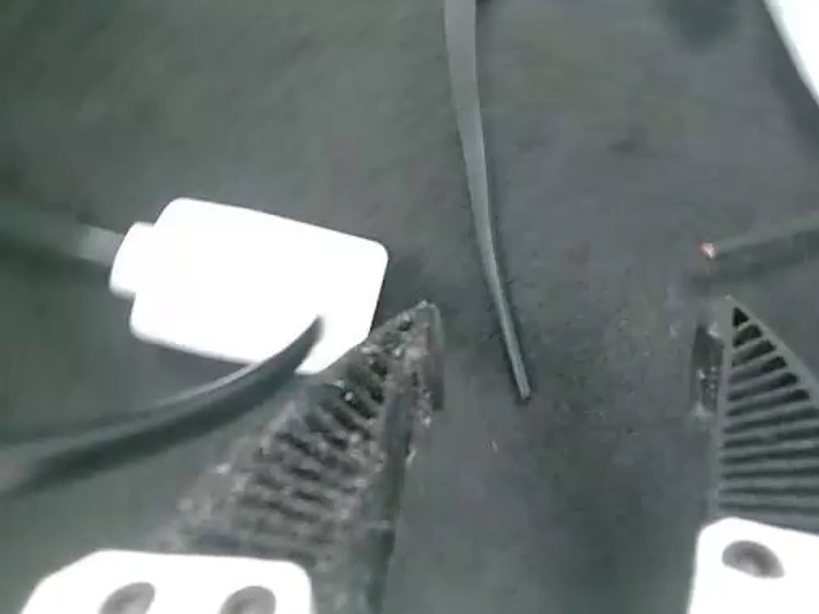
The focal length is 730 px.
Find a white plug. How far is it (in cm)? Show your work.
Position in the image: (226, 281)
Endpoints: (116, 256), (373, 317)
Size in pixels = sqrt((373 - 116)^2 + (317 - 256)^2) = 264 px
Real size ≈ 6.2 cm
Distance from the camera = focal length * real size / size in pixels = 730 * 6.2 / 264 = 17.1 cm
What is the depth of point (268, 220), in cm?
18.4
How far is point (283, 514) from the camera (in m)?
0.084
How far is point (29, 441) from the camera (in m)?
0.169
